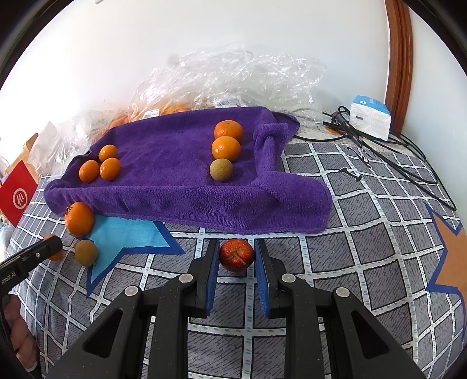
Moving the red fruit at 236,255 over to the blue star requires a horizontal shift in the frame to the left.
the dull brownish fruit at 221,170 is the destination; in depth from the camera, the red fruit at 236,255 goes farther
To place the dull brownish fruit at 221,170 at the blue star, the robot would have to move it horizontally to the left in the image.
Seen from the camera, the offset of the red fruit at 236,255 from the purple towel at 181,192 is 4.4 cm to the right, 4.0 cm down and 3.2 cm back.
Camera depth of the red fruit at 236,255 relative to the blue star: closer.
